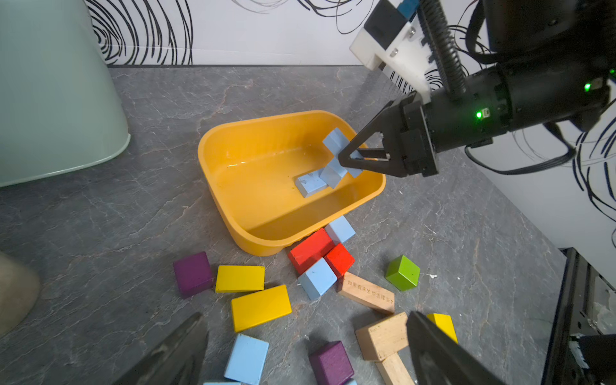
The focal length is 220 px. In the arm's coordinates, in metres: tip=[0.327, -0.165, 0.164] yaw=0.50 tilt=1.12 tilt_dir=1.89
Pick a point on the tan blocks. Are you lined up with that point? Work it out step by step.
Tan blocks: pixel (366, 294)
Going straight down, the gripper lands at: (256, 337)
Gap right in the picture ≈ 0.135 m
Gap up in the picture ≈ 0.047 m
Picture right, in the arm's axes = (cos(yaw), sin(yaw)) = (cos(0.50), sin(0.50)) = (0.878, 0.479)
Picture up, in the arm's axes = (-sin(yaw), cos(yaw)) = (-0.479, 0.878)
Move = gap right * picture right + gap up * picture up = 0.135 * (0.878, 0.479) + 0.047 * (-0.479, 0.878) = (0.096, 0.106) m
New position = tip + move = (0.327, -0.165) + (0.096, 0.106) = (0.423, -0.059) m
Length of the move = sqrt(0.096^2 + 0.106^2) = 0.143 m
Lined up (within 0.02 m)? 0.143 >= 0.02, so no
